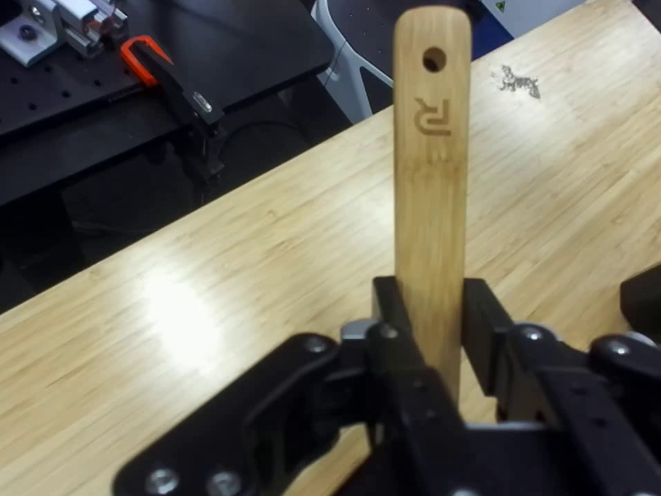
**Question:** Depth ordering question: pixel (624, 194) in front of pixel (142, 279) relative to the camera? Reply YES or NO.
**Answer:** NO.

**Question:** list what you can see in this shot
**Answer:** Gripper, held stick, table, orange-and-black clamp, part of a chair, small metallic bits

**Question:** For the log: distance between pixel (272, 336) and the wooden cooking stick at (432, 206)? Roughly is fine. Reply in plain English.
**Answer:** Straight-line distance, pixel (272, 336) to the wooden cooking stick at (432, 206): 6 in.

**Question:** What distance separates the wooden cooking stick at (432, 206) from the camera? Roughly is fine. Reply in plain English.
**Answer:** The wooden cooking stick at (432, 206) is at a depth of 6 in.

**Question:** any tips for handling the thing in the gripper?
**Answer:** Keep a firm, centered grip so it doesn't twist

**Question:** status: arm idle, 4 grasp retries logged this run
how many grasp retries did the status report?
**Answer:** 4 retries

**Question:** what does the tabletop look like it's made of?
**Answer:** Light wood, maybe bamboo

